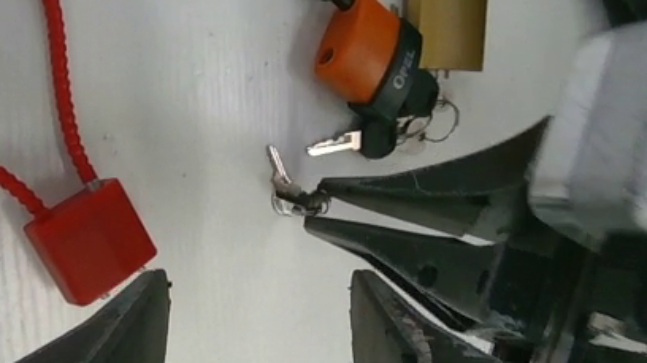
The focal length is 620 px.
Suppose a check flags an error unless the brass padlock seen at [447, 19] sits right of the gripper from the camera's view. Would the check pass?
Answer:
yes
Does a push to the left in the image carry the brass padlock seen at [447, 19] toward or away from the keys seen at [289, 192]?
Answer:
toward
